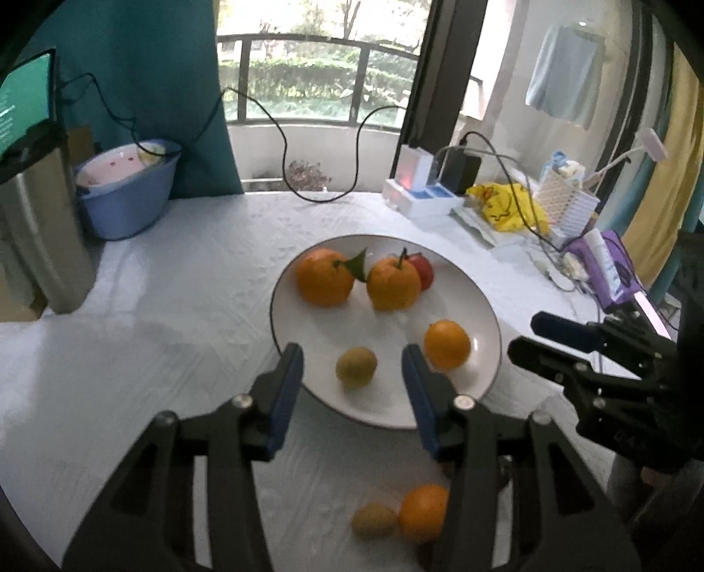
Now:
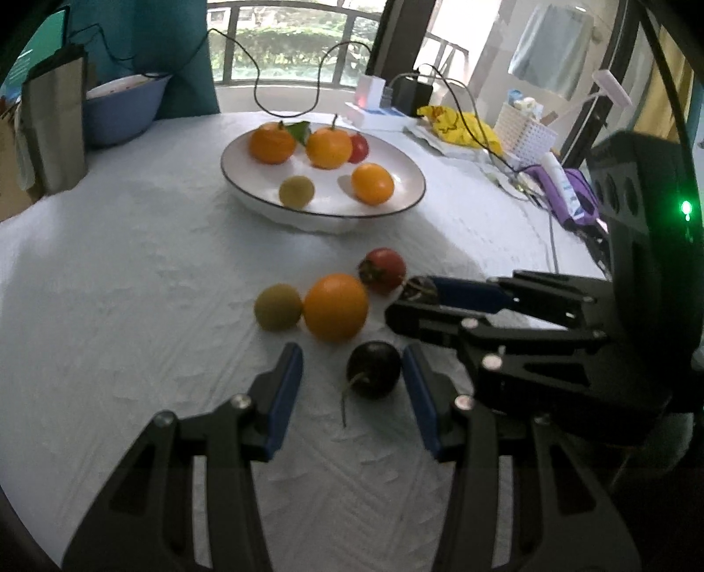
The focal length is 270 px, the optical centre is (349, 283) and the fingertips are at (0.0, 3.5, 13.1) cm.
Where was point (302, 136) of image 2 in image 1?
[362, 271]
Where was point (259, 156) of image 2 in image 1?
[311, 298]
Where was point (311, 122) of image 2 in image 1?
[366, 240]
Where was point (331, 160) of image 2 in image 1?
[397, 304]
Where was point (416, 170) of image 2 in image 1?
[489, 313]
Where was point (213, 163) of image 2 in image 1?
[246, 288]
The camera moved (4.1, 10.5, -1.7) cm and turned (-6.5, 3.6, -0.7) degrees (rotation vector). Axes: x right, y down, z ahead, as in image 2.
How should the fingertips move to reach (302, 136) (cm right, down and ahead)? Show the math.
In image 1: (362, 271)
Lens distortion: too large to triangulate
Depth by eye ≈ 22.6 cm
Right of the camera ≈ -4.4 cm
Down from the camera ≈ -14.0 cm
Offset = (right, down, depth) − fingertips = (-4.4, -14.0, 22.6) − (0.0, 3.5, 13.1) = (-4.4, -17.5, 9.5) cm
Between the fingers? no
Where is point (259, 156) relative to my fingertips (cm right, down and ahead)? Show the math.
In image 1: (311, 298)
Lens distortion: too large to triangulate
Depth by eye ≈ 21.9 cm
Right of the camera ≈ -8.3 cm
Down from the camera ≈ -11.7 cm
Offset = (right, down, depth) − fingertips = (-8.3, -11.7, 21.9) − (0.0, 3.5, 13.1) = (-8.3, -15.2, 8.8) cm
Between the fingers? no
